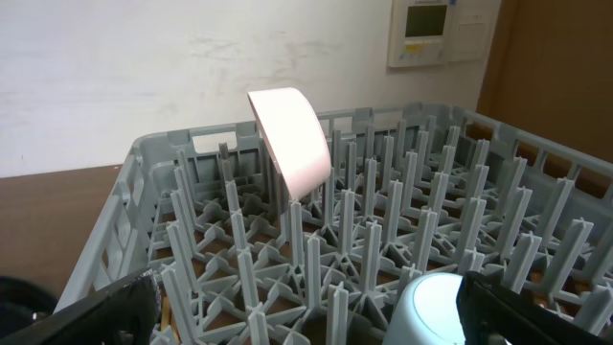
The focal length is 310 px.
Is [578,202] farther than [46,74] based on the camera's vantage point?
No

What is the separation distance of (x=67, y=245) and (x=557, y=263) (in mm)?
538

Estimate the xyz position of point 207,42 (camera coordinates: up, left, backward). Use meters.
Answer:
(0.221, 0.166, -0.532)

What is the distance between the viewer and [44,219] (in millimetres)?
433

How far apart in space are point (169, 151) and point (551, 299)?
475mm

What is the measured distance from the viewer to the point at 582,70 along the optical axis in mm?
523

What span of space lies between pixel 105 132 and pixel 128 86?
0.097m

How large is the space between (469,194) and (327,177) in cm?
18.9

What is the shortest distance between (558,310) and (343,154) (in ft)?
1.067

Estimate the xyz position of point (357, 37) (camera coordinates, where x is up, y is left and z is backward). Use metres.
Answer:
(0.254, -0.102, -0.589)

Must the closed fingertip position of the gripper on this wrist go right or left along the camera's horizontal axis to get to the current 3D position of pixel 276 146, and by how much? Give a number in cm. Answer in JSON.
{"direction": "left", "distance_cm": 2.3}

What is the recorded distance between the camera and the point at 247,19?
1.742 ft

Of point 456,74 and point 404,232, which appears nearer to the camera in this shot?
point 404,232

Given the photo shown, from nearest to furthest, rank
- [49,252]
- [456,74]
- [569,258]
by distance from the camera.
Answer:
[569,258], [49,252], [456,74]

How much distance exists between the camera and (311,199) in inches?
16.64

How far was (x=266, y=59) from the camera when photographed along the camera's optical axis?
0.568 meters

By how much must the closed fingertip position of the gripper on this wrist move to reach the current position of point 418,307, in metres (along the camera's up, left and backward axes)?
(-0.041, -0.064, -0.078)

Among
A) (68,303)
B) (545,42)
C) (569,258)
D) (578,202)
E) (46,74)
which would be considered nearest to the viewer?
(68,303)

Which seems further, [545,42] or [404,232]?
[545,42]

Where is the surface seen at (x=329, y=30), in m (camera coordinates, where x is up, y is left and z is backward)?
(0.260, -0.046, -0.570)

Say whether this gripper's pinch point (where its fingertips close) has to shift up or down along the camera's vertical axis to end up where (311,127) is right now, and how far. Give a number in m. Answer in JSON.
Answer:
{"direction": "up", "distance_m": 0.074}

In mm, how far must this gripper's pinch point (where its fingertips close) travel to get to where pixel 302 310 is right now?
199

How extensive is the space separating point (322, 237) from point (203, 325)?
0.161 metres

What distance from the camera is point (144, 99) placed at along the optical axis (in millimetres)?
547

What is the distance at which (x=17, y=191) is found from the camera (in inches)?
19.98

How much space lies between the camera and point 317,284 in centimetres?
26.9

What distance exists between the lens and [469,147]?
493 mm
